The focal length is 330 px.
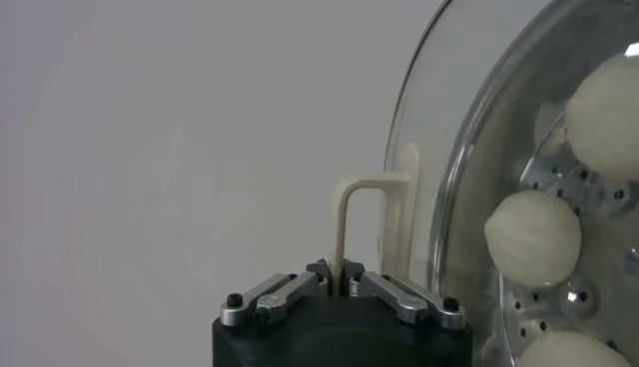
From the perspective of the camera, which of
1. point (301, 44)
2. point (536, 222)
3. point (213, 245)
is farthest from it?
point (213, 245)

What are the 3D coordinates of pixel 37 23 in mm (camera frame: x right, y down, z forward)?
(-371, -211, 426)

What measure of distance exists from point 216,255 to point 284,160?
17.6cm

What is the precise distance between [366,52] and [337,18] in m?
0.059

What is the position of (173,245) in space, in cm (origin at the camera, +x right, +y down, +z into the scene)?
(-22.0, 9.0, 48.5)

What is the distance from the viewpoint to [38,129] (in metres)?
0.447

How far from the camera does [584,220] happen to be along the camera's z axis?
248mm

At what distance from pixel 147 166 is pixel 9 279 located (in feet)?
0.887

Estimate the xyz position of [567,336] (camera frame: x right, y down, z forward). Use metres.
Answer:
(0.172, 0.106, 0.227)

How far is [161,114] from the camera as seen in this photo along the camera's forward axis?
0.453 m

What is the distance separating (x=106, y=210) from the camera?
474 mm

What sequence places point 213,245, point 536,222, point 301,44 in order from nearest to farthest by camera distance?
point 536,222 < point 301,44 < point 213,245

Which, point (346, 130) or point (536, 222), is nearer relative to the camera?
point (536, 222)

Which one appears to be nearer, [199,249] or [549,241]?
[549,241]

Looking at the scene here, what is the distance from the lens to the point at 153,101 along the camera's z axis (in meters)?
0.450

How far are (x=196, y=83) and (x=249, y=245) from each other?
0.241 m

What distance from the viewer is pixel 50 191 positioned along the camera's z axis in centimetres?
46.2

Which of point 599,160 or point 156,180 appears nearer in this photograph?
point 599,160

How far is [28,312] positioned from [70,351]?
8.5 cm

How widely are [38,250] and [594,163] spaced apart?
660 mm

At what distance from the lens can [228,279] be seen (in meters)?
0.494

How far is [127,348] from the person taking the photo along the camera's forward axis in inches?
19.76

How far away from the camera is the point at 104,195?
470mm
